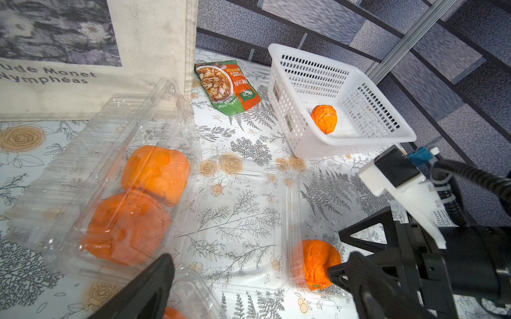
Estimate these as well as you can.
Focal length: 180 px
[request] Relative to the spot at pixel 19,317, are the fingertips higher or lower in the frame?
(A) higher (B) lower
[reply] A
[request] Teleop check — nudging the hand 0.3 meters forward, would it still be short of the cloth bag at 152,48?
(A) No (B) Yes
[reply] A
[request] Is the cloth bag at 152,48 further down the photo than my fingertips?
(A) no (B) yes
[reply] A
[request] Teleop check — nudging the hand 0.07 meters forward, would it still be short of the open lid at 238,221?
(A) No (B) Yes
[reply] B
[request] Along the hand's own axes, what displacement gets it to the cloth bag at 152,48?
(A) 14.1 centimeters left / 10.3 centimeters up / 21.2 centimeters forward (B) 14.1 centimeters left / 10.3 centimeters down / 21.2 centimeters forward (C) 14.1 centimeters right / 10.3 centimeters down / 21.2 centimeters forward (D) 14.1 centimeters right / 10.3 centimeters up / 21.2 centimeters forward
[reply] A
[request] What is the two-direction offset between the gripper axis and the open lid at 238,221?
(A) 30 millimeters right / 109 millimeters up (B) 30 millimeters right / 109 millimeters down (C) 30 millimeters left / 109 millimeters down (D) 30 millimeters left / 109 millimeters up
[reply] C
